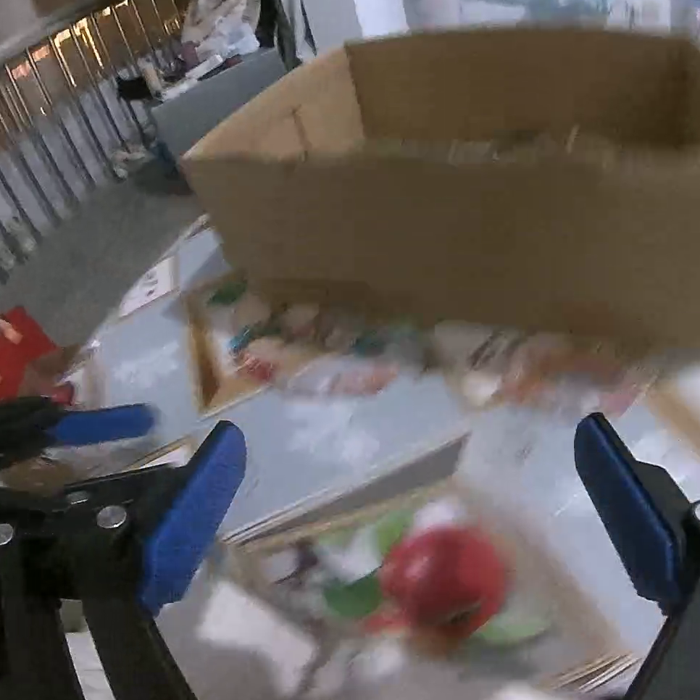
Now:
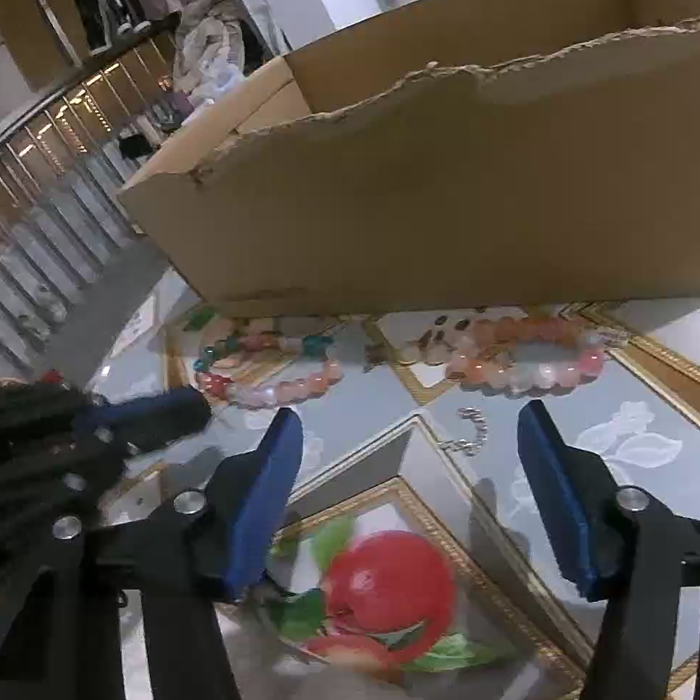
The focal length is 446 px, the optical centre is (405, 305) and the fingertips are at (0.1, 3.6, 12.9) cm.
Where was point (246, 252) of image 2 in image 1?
[313, 248]
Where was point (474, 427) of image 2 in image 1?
[522, 440]
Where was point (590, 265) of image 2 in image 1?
[631, 318]
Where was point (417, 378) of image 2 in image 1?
[468, 390]
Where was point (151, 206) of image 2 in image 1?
[220, 182]
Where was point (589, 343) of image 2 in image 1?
[623, 380]
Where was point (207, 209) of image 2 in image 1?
[280, 199]
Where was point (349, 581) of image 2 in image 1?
[408, 567]
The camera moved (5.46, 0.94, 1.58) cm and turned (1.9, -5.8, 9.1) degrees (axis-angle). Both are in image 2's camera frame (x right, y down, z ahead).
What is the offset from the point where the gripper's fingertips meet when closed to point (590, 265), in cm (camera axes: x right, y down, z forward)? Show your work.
Match in image 1: (631, 318)
Lens distortion: too large to triangulate
Depth ~ 16.7 cm
Right of the camera ~ 7.4 cm
Down from the camera ~ -1.6 cm
Offset = (right, down, depth) - fingertips = (7.4, -1.6, 16.7) - (0.1, 3.6, 12.9) = (7.3, -5.2, 3.8) cm
Between the fingers? no
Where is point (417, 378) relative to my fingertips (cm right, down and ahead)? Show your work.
Match in image 1: (468, 390)
Lens distortion: small
Without the rotation = (468, 390) rotated by (-1.9, 5.8, -9.1) degrees = (530, 392)
Disparity in x = 530 - 417 = 113 px
Pixels from centre = 530 - 405 = 125 px
Depth = (focal length * move right - pixels from centre * move ahead) / disparity = (446 * 5.46 - 125 * 1.58) / 113 = (2435.16 - 197.5) / 113 = 2237.66 / 113 = 19.8 cm
Right of the camera = (x - centre x) * depth / focal length = (417 - 405) * 19.8 / 446 = 0.5 cm
Down from the camera = (y - centre y) * depth / focal length = (378 - 305) * 19.8 / 446 = 3.2 cm
Offset = (right, down, depth) - fingertips = (0.5, 3.2, 19.8) - (0.1, 3.6, 12.9) = (0.4, -0.4, 6.9) cm
Between the fingers? no
